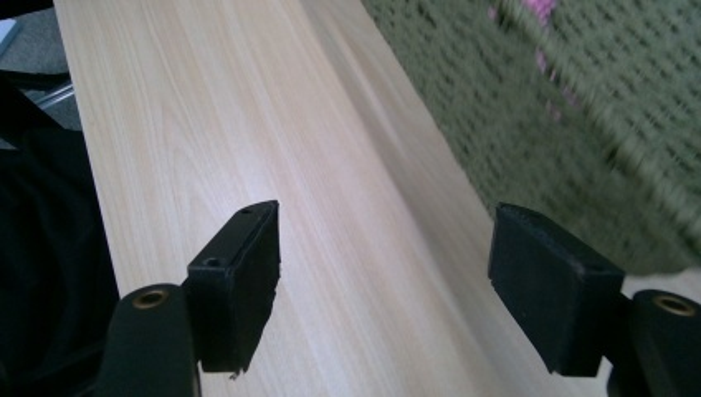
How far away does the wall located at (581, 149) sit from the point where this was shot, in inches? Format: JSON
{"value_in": 4.5}
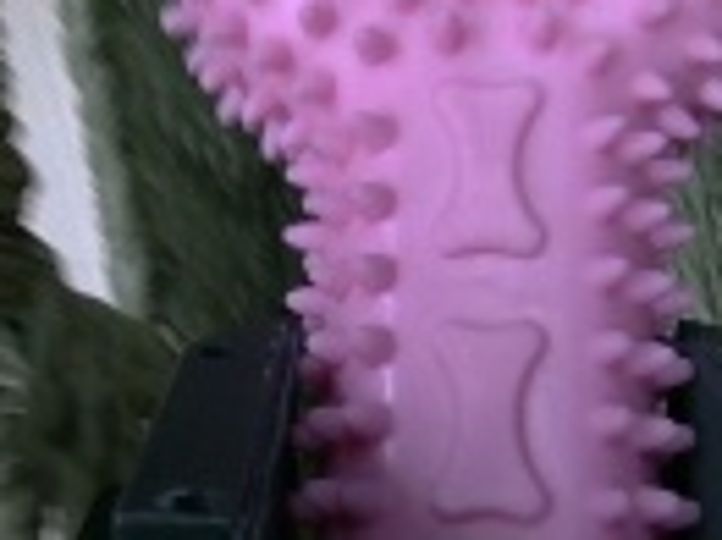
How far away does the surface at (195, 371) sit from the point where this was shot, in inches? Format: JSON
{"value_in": 3.5}
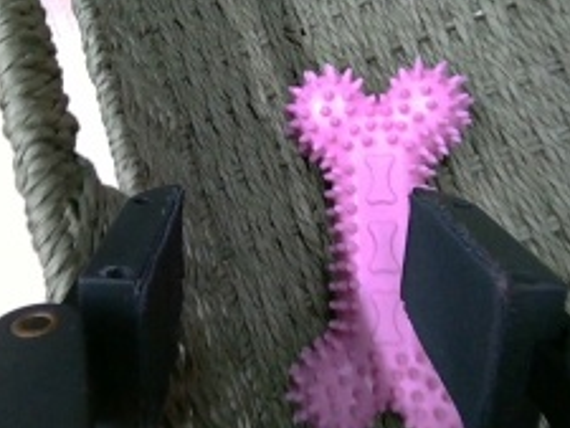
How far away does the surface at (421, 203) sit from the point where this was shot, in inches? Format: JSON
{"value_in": 3.8}
